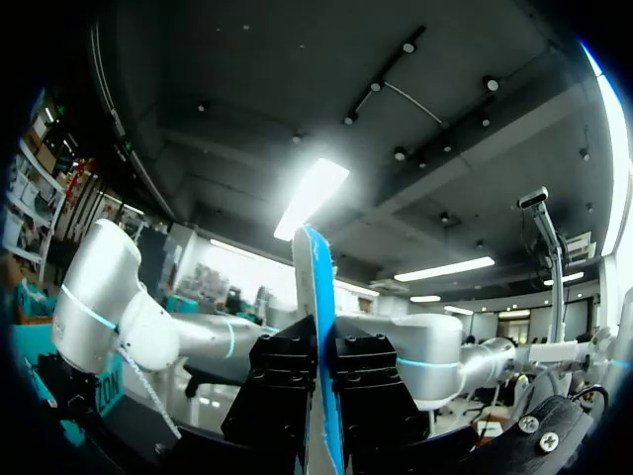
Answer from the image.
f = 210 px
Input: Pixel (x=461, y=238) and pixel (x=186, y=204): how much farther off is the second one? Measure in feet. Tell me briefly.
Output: By about 3.4 feet.
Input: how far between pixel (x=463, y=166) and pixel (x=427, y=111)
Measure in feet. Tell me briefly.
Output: Looks like 2.1 feet.
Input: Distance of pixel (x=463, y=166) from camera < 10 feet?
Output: Yes.
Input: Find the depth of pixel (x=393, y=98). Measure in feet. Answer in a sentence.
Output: That's 5.1 feet.
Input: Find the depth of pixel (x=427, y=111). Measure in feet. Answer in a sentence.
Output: It's about 5.1 feet away.
